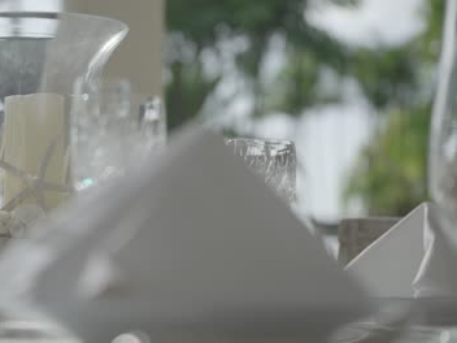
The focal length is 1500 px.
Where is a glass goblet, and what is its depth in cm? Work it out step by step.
Position in the image: (270, 163)
Edge pixels: (234, 138), (295, 185)
Size in the image = √((295 − 234)² + (185 − 138)²) = 77 px
Physical size ≈ 9.3 cm
Distance from the camera = focal length × physical size ÷ size in the image = 1500 × 9.3 ÷ 77 = 181.2 cm
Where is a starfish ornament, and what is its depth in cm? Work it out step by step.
Position in the image: (34, 181)
Edge pixels: (1, 208), (66, 163)
Size in the image = √((66 − 1)² + (208 − 163)²) = 79 px
Physical size ≈ 9.2 cm
Distance from the camera = focal length × physical size ÷ size in the image = 1500 × 9.2 ÷ 79 = 174.7 cm
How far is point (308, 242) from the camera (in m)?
1.260
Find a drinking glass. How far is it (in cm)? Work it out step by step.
Position in the image: (113, 130)
Edge pixels: (74, 182), (142, 95)
Size in the image = √((142 − 74)² + (182 − 95)²) = 110 px
Physical size ≈ 10.7 cm
Distance from the camera = focal length × physical size ÷ size in the image = 1500 × 10.7 ÷ 110 = 145.9 cm
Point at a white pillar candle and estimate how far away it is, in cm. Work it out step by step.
Position in the image: (34, 144)
Edge pixels: (35, 94), (35, 203)
Size in the image = 203 − 94 = 109 px
Physical size ≈ 12.8 cm
Distance from the camera = focal length × physical size ÷ size in the image = 1500 × 12.8 ÷ 109 = 176.1 cm
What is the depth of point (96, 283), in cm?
118.0
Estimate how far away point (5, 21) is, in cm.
177.3
